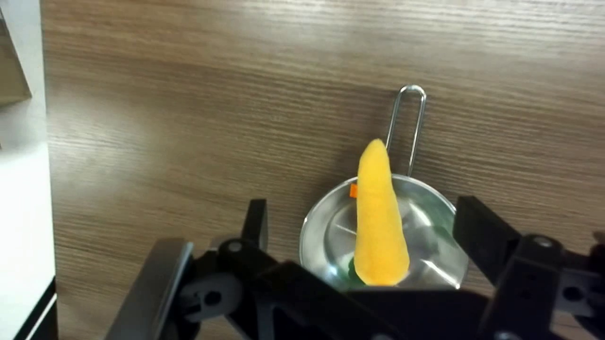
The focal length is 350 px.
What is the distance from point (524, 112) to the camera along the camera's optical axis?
273mm

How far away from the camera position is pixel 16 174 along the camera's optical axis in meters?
1.20

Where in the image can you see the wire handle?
[417, 133]

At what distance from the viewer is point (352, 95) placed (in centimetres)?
28.9

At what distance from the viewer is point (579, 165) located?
27.6 centimetres

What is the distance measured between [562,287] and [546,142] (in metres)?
0.21

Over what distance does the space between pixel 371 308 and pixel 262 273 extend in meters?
0.03

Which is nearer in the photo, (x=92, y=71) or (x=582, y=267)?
(x=582, y=267)

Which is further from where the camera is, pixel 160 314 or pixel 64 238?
pixel 64 238

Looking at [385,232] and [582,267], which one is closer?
[582,267]

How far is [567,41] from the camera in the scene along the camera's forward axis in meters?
0.26

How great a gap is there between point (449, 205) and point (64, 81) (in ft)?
1.19

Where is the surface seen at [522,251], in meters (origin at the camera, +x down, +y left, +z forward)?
(0.026, -0.069, 0.109)

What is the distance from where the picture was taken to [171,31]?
299 mm

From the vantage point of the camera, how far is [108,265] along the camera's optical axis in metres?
0.37

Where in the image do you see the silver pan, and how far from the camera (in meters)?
[425, 226], 0.299 meters

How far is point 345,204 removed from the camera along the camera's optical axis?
0.31 metres

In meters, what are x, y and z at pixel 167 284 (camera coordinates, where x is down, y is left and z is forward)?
(0.031, 0.037, 0.096)

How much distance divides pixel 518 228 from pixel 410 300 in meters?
0.26
